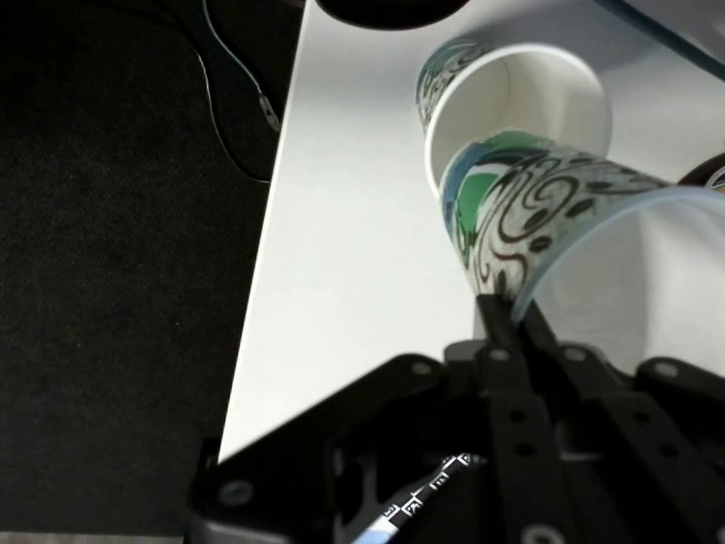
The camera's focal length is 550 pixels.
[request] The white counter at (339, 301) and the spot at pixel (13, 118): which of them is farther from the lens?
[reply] the spot at pixel (13, 118)
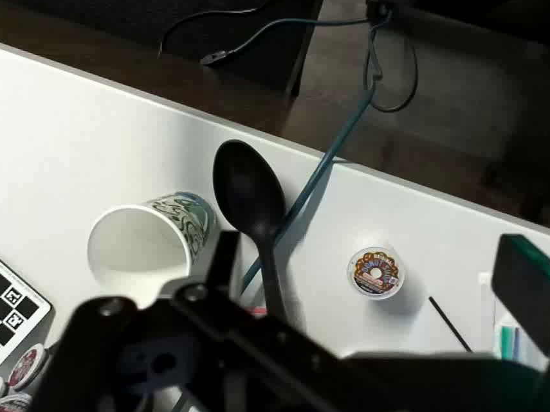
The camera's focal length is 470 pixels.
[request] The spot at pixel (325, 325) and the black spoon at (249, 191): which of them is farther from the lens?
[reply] the spot at pixel (325, 325)
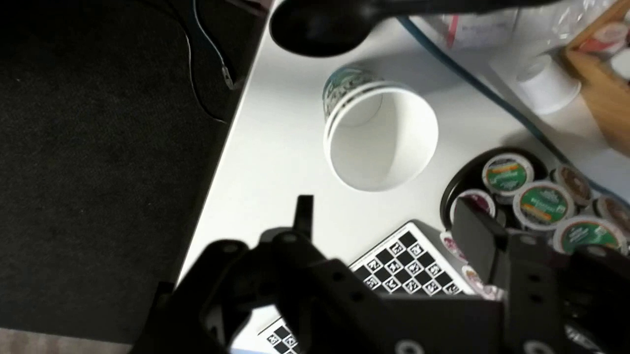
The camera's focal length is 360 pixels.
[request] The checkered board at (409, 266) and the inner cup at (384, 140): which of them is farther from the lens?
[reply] the checkered board
